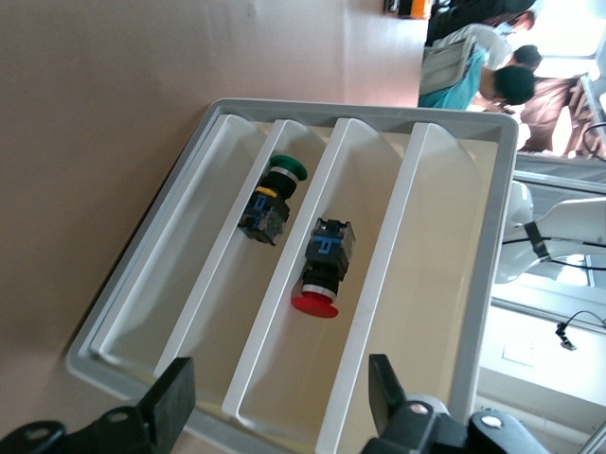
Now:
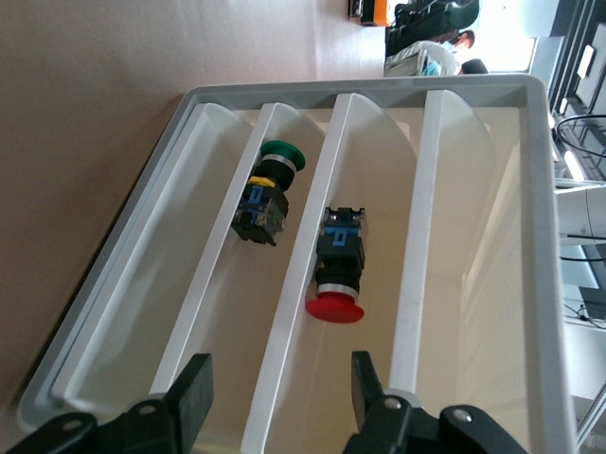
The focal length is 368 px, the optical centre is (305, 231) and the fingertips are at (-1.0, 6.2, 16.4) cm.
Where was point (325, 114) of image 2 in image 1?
[329, 132]
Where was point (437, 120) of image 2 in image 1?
[418, 151]
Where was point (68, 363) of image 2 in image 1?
[103, 327]
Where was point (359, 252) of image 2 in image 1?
[340, 260]
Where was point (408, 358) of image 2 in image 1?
[355, 355]
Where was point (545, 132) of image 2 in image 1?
[508, 170]
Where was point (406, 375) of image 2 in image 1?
[351, 368]
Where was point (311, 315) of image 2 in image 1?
[295, 308]
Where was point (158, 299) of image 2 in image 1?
[177, 280]
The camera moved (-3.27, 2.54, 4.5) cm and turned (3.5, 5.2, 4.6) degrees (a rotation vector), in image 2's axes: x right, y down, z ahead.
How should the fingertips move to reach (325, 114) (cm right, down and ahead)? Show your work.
In image 1: (329, 132)
Lens distortion: small
Without the rotation = (329, 132) rotated by (-3.5, -5.2, -4.6) degrees = (288, 156)
Shift in y = 156 - 114 = 42 px
Pixels from centre = 156 - 231 = -75 px
Depth = (focal length * move down - pixels from centre * move ahead) / shift = (368 * 2.54 - (-75) * 4.5) / 42 = (934.72 - (-337.5)) / 42 = 1272.22 / 42 = 30.3 cm
Right of the camera = (x - centre x) * depth / focal length = (325 - 305) * 30.3 / 368 = 1.6 cm
Down from the camera = (y - centre y) * depth / focal length = (114 - 231) * 30.3 / 368 = -9.6 cm
Offset = (right, down, depth) - fingertips = (1.6, -9.6, 30.3) - (-1.0, 6.2, 16.4) = (2.6, -15.8, 13.9) cm
If I closed now, would that point be between the fingertips? no
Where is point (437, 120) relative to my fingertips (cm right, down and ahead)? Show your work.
In image 1: (418, 151)
Lens distortion: small
Without the rotation = (418, 151) rotated by (-3.5, -5.2, -4.6) degrees = (376, 169)
Shift in x = 376 - 437 = -61 px
Pixels from centre = 376 - 305 = 71 px
Depth = (focal length * move right - pixels from centre * move ahead) / shift = (368 * (-3.27) - 71 * 4.5) / (-61) = (-1203.36 - 319.5) / (-61) = -1522.86 / (-61) = 25.0 cm
Right of the camera = (x - centre x) * depth / focal length = (437 - 305) * 25.0 / 368 = 9.0 cm
Down from the camera = (y - centre y) * depth / focal length = (120 - 231) * 25.0 / 368 = -7.5 cm
Offset = (right, down, depth) - fingertips = (9.0, -7.5, 25.0) - (-1.0, 6.2, 16.4) = (10.0, -13.7, 8.6) cm
If I closed now, would that point be between the fingertips? no
